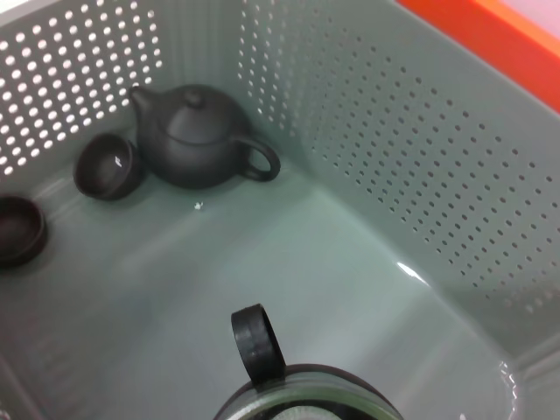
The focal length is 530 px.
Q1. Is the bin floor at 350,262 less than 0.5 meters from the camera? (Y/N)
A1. Y

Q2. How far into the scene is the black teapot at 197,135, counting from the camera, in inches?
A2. Approximately 14.9 inches.

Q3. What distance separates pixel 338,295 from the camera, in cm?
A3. Around 37.1 centimeters.

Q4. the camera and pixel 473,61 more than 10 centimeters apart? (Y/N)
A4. Y

